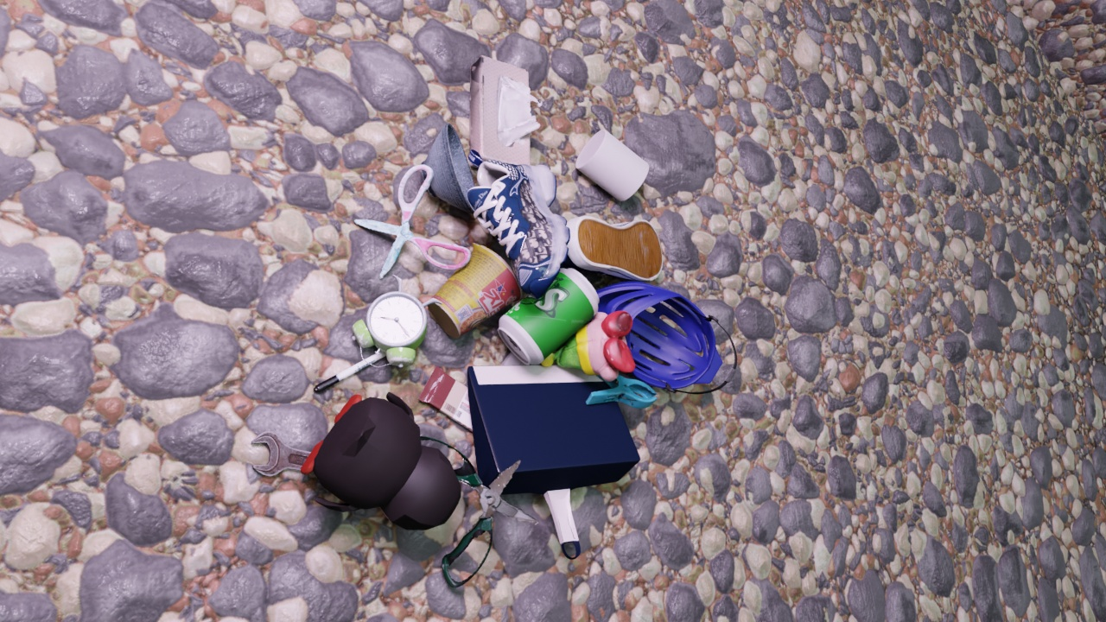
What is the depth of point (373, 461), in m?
0.91
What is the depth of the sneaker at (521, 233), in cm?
112.0
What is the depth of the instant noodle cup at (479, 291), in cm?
113.6
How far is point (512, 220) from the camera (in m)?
1.24
